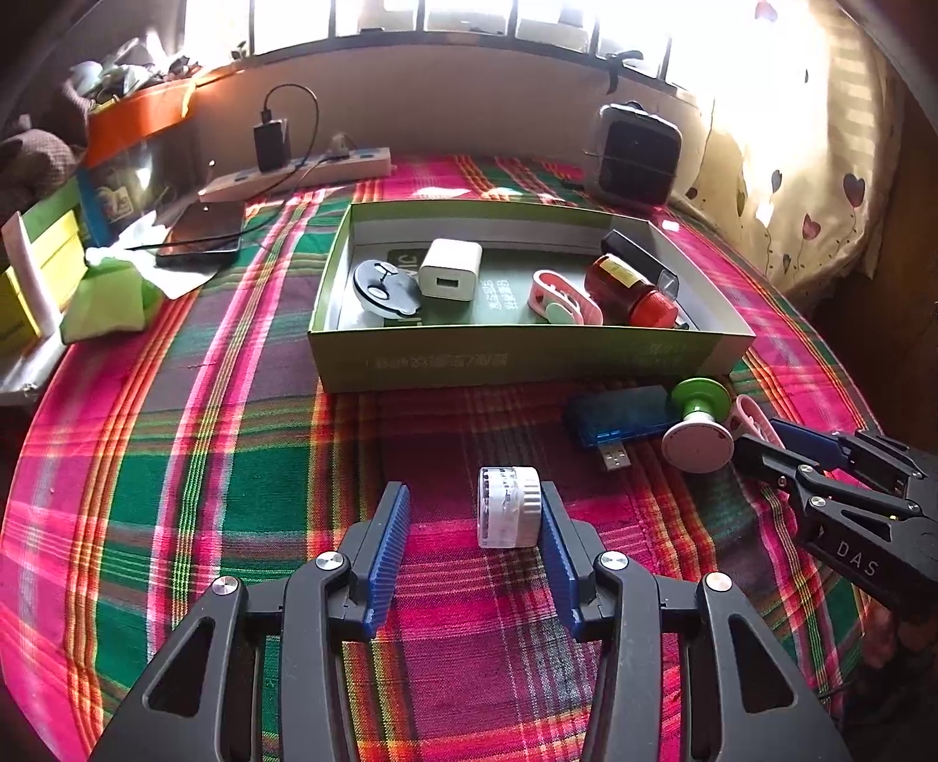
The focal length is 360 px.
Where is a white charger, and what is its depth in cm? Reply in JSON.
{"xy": [447, 274], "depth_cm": 19.1}
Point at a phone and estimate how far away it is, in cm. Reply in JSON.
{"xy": [216, 218], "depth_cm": 25.4}
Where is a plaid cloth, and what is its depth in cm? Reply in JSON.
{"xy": [187, 451], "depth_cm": 12.8}
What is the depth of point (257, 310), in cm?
19.1
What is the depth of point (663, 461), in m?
0.146
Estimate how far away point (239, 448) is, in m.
0.132
